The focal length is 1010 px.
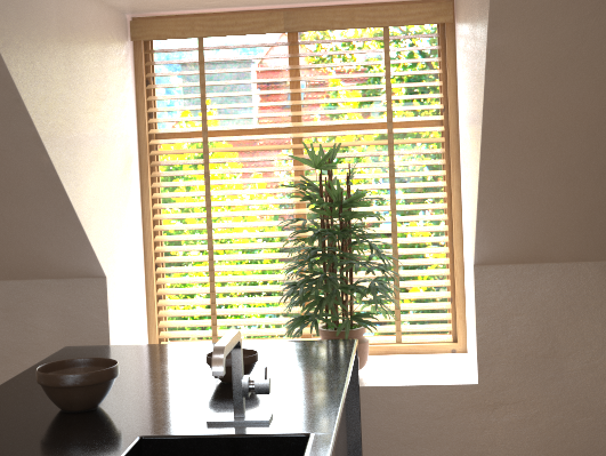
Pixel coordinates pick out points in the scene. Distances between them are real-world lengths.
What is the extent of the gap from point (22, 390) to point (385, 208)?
2.09m

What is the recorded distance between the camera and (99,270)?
13.2 feet

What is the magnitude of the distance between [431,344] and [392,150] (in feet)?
2.92

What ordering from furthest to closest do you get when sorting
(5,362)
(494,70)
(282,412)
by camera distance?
(5,362), (494,70), (282,412)

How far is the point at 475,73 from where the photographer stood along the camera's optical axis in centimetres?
342

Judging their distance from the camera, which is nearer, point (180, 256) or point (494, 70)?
point (494, 70)

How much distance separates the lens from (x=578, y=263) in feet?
12.7

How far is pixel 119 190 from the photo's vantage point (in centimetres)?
427

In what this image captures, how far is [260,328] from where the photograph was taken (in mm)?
4696

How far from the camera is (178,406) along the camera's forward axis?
2555 mm

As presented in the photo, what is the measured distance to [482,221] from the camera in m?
3.67

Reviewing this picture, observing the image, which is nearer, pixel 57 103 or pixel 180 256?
pixel 57 103

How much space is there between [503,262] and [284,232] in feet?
3.57

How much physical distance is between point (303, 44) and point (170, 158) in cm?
82

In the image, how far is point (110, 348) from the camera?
3.40 meters

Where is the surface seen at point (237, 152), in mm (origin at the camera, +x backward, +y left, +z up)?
(-4641, 299, 347)

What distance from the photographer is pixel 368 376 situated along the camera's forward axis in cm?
415

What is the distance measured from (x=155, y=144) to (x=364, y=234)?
1.12m

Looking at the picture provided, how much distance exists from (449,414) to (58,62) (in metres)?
1.98

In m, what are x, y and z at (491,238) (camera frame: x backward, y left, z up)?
(-3.76, -0.70, -0.04)

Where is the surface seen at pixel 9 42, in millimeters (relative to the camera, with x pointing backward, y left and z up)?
(-3107, 908, 573)

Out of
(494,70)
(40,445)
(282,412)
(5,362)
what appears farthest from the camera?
(5,362)

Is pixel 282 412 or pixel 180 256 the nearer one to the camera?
pixel 282 412
